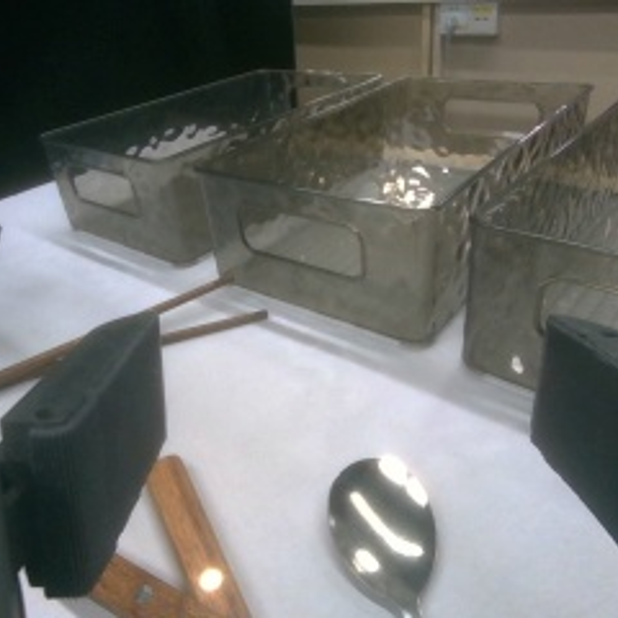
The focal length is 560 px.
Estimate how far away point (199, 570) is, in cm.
18.3
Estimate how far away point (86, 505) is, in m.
0.07
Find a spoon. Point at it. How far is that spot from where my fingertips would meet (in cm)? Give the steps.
Where the fingertips would meet: pixel (342, 341), depth ≈ 11.2 cm
Spoon: pixel (379, 511), depth ≈ 19.7 cm
Ahead = object depth - fingertip depth = 19.7 - 11.2 = 8.5 cm
Right of the fingertips ≈ 2.0 cm
Down from the fingertips ≈ 6.5 cm
Total distance = √(ahead² + right² + down²) = √(8.5² + 2.0² + 6.5²) = 10.9 cm
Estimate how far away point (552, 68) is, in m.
1.20
